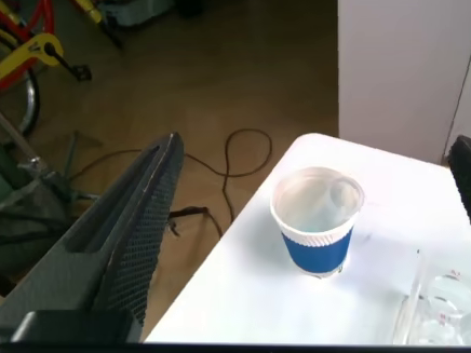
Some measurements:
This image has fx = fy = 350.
Operator: i wonder if the blue-and-white paper cup is wider than 5.7 inches
Robot: Nope
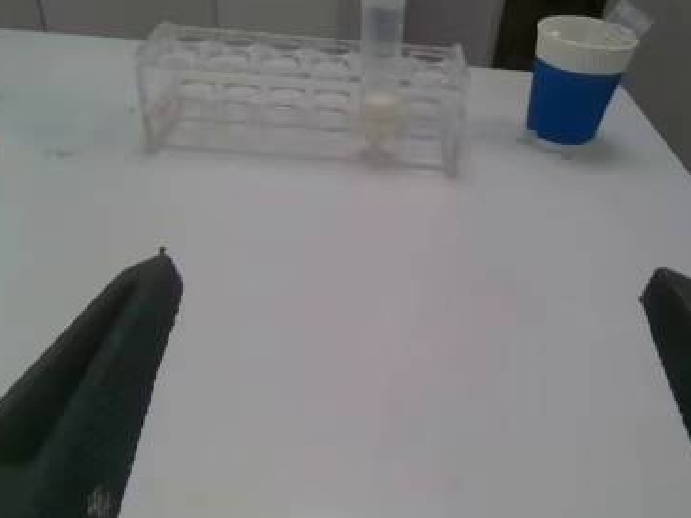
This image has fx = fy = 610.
Operator: i wonder if the cup at pixel (584,46) is wider than 3 inches
Robot: Nope
